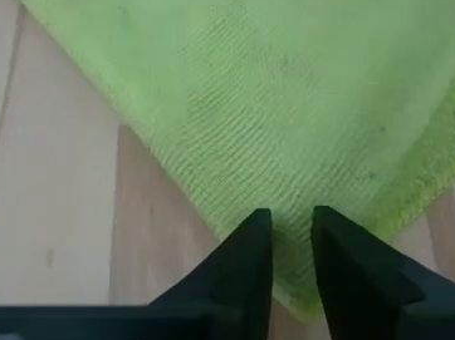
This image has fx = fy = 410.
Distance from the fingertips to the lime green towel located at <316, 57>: 5 cm.
